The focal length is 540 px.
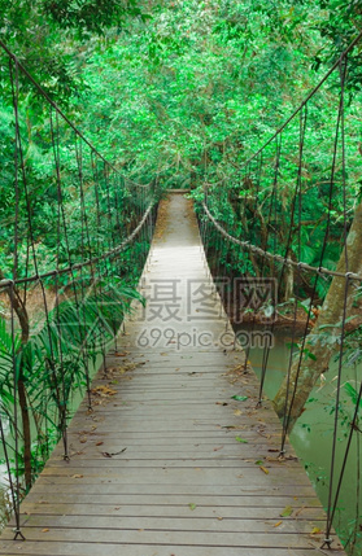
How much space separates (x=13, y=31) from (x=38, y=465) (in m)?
2.45

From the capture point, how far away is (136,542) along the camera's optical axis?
132 cm

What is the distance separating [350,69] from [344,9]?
32 cm

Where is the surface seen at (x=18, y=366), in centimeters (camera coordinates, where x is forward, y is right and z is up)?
(192, -59, -32)

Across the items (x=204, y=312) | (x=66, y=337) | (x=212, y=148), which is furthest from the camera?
(x=212, y=148)

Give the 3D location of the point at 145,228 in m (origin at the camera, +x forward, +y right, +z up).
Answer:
(7.95, -0.52, 0.71)

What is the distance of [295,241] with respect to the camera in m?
8.15

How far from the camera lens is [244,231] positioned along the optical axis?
27.0 feet

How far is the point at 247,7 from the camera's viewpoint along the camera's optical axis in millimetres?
4609

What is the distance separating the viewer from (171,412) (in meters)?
2.25

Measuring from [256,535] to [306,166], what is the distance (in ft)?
16.9

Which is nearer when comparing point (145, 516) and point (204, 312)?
point (145, 516)

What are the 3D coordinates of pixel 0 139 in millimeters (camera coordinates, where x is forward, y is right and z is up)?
(2982, -991, 758)

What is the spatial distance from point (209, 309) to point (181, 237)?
3.92 meters

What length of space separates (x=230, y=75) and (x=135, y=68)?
1.18 m

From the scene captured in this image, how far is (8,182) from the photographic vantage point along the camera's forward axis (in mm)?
2928

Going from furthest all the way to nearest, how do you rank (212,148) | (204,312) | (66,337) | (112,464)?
(212,148) > (204,312) > (66,337) > (112,464)

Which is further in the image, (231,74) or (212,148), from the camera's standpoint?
(212,148)

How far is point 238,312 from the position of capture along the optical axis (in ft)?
29.0

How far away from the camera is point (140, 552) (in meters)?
1.28

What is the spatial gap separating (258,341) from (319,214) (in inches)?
89.8

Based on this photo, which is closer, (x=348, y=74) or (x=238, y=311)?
(x=348, y=74)

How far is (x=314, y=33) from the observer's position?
5500mm
